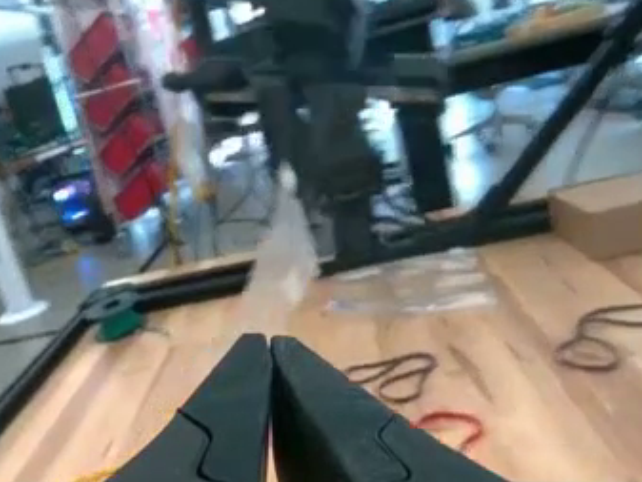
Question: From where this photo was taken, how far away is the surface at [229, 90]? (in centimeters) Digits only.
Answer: 47.5

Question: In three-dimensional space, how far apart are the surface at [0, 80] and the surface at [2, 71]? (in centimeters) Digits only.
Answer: 7.4

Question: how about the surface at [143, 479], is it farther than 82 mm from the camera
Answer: no

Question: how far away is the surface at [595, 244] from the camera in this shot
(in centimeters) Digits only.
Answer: 67.5

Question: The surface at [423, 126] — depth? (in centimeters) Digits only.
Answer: 111.9

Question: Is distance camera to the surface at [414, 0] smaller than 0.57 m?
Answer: no

